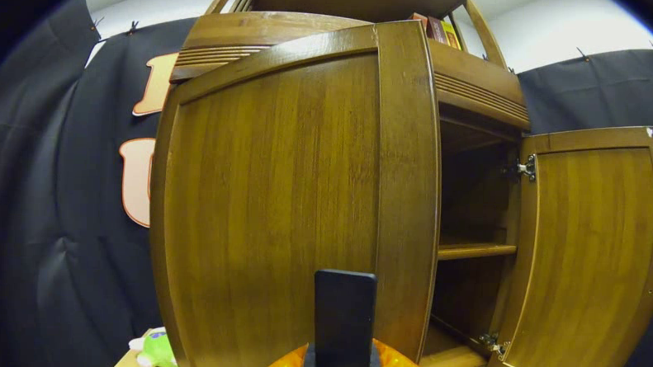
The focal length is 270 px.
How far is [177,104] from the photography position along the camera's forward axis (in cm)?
26.7

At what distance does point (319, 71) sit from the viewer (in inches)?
7.67

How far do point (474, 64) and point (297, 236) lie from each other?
0.468m

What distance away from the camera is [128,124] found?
732 millimetres

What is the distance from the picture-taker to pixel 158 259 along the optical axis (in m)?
0.250

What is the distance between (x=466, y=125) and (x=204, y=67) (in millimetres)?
400

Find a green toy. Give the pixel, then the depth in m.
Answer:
(156, 349), 0.387 m

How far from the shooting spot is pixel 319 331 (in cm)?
10.4

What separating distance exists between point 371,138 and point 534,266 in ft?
1.377

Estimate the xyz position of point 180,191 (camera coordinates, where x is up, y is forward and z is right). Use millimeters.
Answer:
(-4, 250, -154)

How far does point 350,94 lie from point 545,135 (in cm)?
41.4

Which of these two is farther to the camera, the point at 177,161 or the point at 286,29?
the point at 286,29

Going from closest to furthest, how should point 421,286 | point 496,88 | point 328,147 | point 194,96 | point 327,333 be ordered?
point 327,333 < point 421,286 < point 328,147 < point 194,96 < point 496,88

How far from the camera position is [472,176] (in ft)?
1.744

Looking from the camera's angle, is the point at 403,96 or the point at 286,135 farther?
the point at 286,135

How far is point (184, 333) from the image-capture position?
0.780 ft

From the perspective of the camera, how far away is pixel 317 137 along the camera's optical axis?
0.187 metres

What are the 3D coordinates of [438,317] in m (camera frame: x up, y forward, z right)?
(-0.374, 0.538, 0.286)
